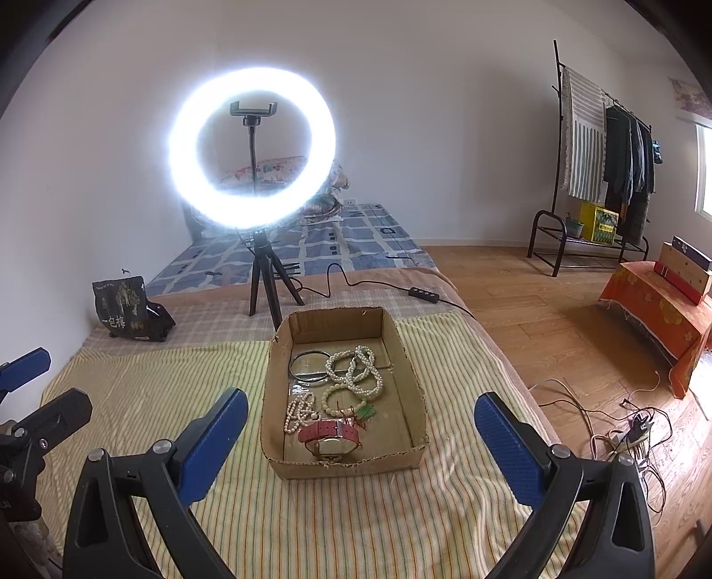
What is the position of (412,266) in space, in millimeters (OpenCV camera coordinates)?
(152, -125, 758)

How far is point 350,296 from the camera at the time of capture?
1.976 feet

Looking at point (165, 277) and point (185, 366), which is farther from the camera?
point (165, 277)

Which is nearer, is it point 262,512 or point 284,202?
point 262,512

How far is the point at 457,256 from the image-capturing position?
1687mm

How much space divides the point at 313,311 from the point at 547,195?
217.7cm

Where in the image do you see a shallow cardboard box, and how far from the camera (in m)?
(409, 383), 0.326 m

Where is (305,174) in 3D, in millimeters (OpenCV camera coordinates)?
(-84, -213, 387)

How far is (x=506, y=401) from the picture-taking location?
13.22 inches

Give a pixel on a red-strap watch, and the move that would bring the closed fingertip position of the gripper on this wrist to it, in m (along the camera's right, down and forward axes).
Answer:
(331, 434), offset (-0.028, 0.085, 0.122)

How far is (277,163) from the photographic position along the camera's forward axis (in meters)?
1.058

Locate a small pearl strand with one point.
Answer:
(298, 412)

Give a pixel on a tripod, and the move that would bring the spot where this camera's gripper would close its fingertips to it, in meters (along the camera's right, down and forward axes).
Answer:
(262, 267), offset (-0.170, -0.113, 0.331)

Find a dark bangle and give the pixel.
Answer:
(307, 365)

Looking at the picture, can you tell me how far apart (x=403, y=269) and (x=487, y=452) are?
0.537 metres

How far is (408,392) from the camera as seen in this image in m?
0.329

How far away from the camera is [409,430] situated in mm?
309

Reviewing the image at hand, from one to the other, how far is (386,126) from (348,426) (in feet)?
5.510

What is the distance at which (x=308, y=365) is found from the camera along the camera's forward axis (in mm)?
409

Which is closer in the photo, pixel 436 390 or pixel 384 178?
pixel 436 390

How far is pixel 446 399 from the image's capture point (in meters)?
0.353

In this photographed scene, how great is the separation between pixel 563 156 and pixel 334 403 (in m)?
1.966
